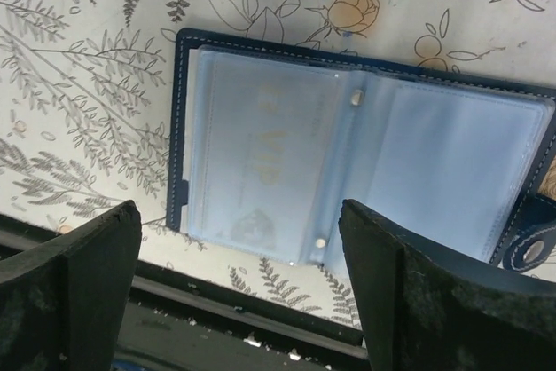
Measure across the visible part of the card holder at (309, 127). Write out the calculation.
Actual size ≈ 16.3 cm
Edges: (171, 135), (545, 198)
Size in pixels = √((545 - 171)² + (198 - 135)²) = 379 px
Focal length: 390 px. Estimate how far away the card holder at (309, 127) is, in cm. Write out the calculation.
Depth = focal length · actual size / size in pixels = 390 · 16.3 / 379 = 16.8 cm
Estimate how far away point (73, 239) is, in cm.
10.3
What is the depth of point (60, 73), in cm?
18.6
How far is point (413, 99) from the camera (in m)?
0.144
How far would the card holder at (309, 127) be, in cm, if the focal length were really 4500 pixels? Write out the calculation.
Depth = focal length · actual size / size in pixels = 4500 · 16.3 / 379 = 193.5 cm
